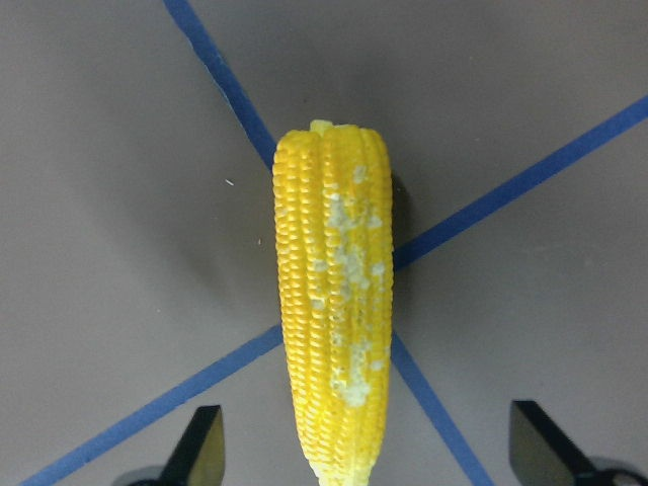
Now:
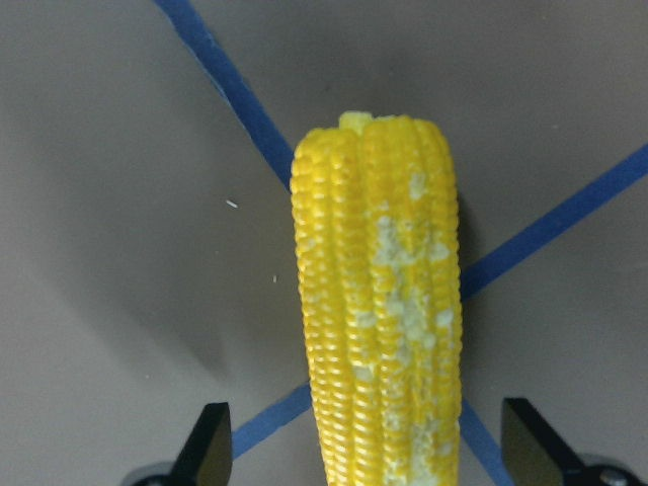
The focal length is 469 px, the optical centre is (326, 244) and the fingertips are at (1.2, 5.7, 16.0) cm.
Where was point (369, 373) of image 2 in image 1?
[321, 304]
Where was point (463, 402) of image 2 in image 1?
[394, 337]
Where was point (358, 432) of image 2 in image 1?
[313, 348]
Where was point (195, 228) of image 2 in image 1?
[201, 199]
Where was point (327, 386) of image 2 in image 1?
[292, 315]
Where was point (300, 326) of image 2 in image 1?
[276, 276]
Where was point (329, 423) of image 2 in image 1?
[293, 343]
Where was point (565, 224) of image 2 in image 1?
[483, 213]
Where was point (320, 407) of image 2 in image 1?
[287, 332]
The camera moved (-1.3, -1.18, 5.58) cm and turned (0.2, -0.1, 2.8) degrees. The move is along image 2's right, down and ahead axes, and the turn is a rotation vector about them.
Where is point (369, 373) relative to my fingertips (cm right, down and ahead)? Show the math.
Same point in image 1: (321, 304)
Lens distortion: small
Corrected for the turn = (321, 304) rotated by (-0.2, 0.1, -2.8) degrees = (325, 306)
Parallax in y = 306 - 373 = -67 px
Pixels from centre = 306 - 244 = 62 px
Depth = (focal length · move down - pixels from centre · move ahead) / parallax = (469 · (-1.18) - 62 · 5.58) / (-67) = (-553.42 - 345.96) / (-67) = -899.38 / (-67) = 13.4 cm
Right of the camera = (x - centre x) · depth / focal length = (369 - 326) · 13.4 / 469 = 1.2 cm
Down from the camera = (y - centre y) · depth / focal length = (373 - 244) · 13.4 / 469 = 3.7 cm
From the fingertips = (right, down, depth) - fingertips = (1.2, 3.7, 13.4) - (1.2, 5.7, 16.0) = (0.0, -2.0, -2.6) cm
Would the fingertips close on that exact spot? no
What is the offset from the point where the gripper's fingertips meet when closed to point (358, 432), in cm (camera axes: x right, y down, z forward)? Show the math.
Same point in image 1: (313, 348)
Lens distortion: small
Corrected for the turn = (313, 348) rotated by (-0.2, 0.1, -2.8) degrees = (319, 350)
Parallax in y = 350 - 432 = -82 px
Pixels from centre = 350 - 244 = 106 px
Depth = (focal length · move down - pixels from centre · move ahead) / parallax = (469 · (-1.18) - 106 · 5.58) / (-82) = (-553.42 - 591.48) / (-82) = -1144.9 / (-82) = 14.0 cm
Right of the camera = (x - centre x) · depth / focal length = (358 - 326) · 14.0 / 469 = 1.0 cm
Down from the camera = (y - centre y) · depth / focal length = (432 - 244) · 14.0 / 469 = 5.6 cm
From the fingertips = (right, down, depth) - fingertips = (1.0, 5.6, 14.0) - (1.2, 5.7, 16.0) = (-0.2, -0.1, -2.0) cm
Would the fingertips close on that exact spot? yes
